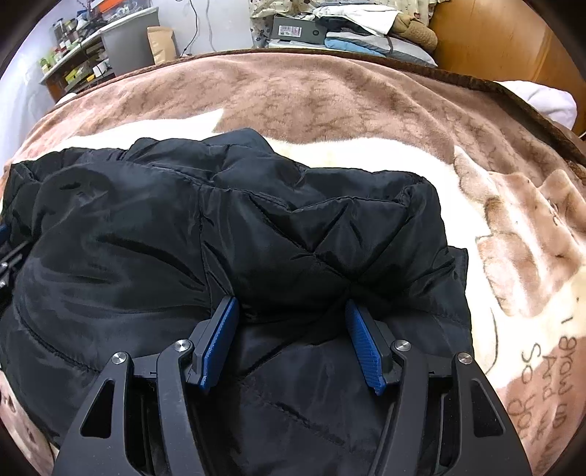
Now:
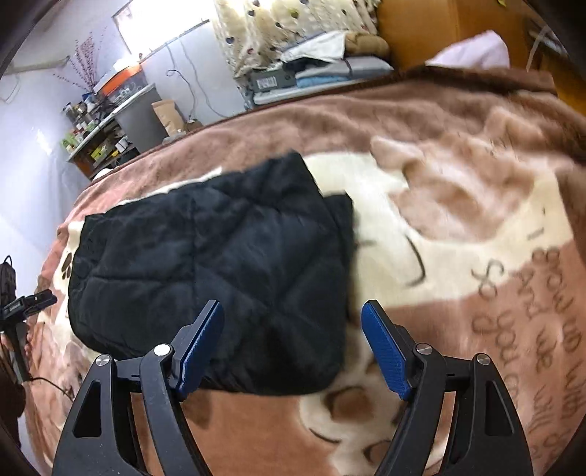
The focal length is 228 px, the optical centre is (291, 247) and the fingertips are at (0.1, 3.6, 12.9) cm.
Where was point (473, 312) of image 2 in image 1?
[512, 396]
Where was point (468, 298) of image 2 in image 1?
[513, 381]
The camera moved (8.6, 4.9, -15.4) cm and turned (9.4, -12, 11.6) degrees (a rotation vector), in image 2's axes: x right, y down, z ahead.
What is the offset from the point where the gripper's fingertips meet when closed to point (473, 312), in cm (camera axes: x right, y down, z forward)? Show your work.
Same point in image 1: (512, 396)
Lens distortion: too large to triangulate
Depth by eye ~ 18.3 cm
Right of the camera ~ 20.1 cm
Down from the camera ~ 7.1 cm
From the fingertips = (right, down, depth) - fingertips = (20.1, 7.1, 18.3) - (0.1, 3.6, 12.9) = (20.0, 3.5, 5.4) cm
Would closing now pinch that exact spot? no
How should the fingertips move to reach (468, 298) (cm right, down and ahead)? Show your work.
Same point in image 1: (513, 381)
Lens distortion: too large to triangulate
Depth by eye ~ 19.3 cm
Right of the camera ~ 19.9 cm
Down from the camera ~ 5.7 cm
From the fingertips = (right, down, depth) - fingertips = (19.9, 5.7, 19.3) - (0.1, 3.6, 12.9) = (19.8, 2.1, 6.4) cm
Would closing now pinch that exact spot? no
